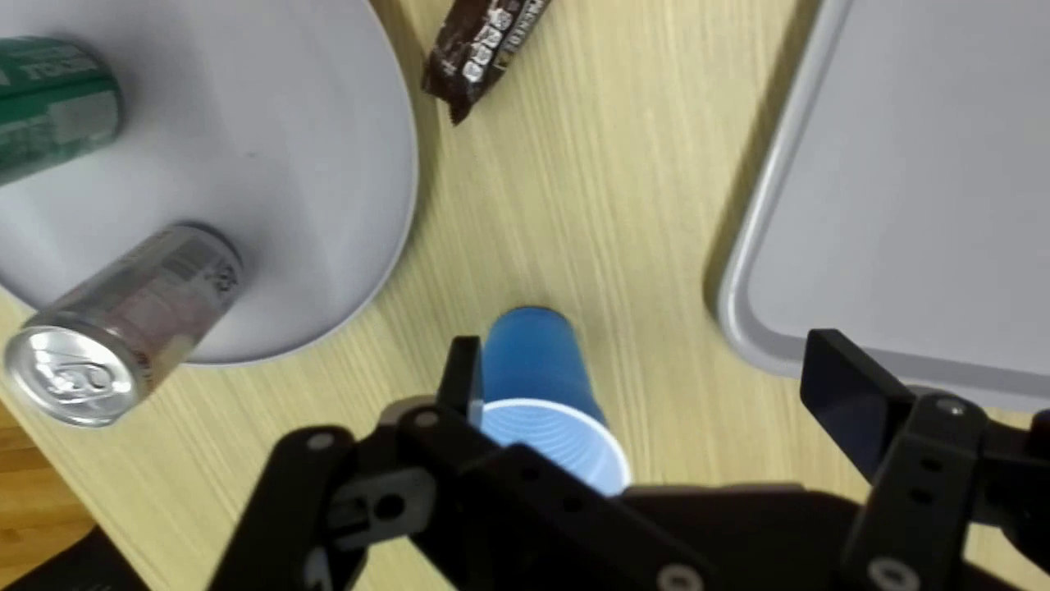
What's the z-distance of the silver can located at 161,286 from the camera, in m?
0.279 m
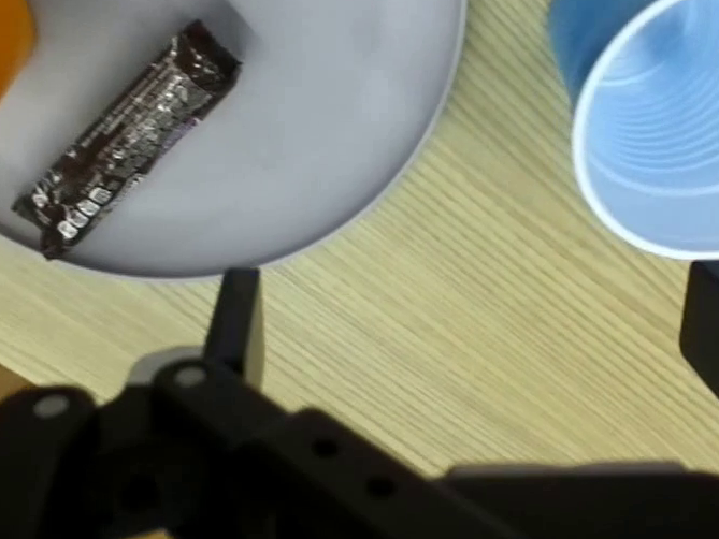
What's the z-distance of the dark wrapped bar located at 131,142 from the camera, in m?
0.329 m
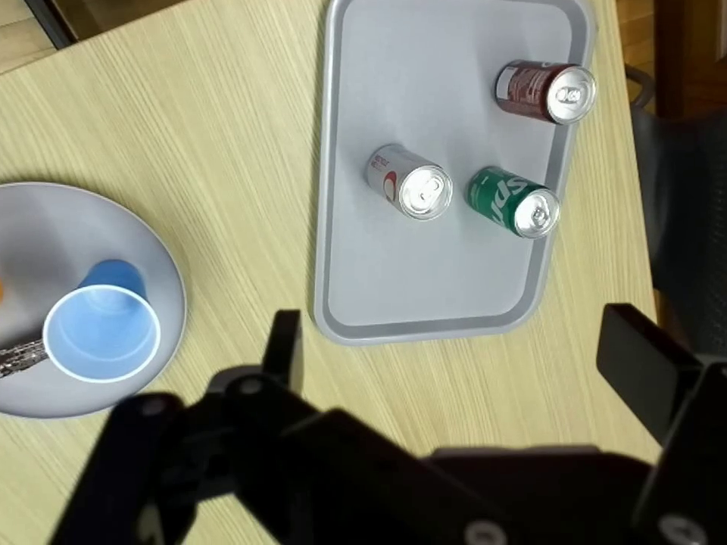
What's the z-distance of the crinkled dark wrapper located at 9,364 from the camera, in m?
0.557 m
